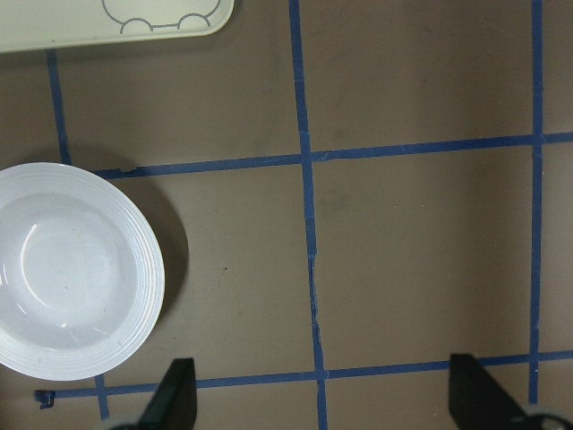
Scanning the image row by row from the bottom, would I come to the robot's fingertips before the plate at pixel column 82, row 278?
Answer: yes
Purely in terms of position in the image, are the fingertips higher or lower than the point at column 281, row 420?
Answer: higher
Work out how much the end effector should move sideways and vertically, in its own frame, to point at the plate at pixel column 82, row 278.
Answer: 23 cm to the left and 3 cm down
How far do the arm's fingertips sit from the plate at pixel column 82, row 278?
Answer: 36 cm
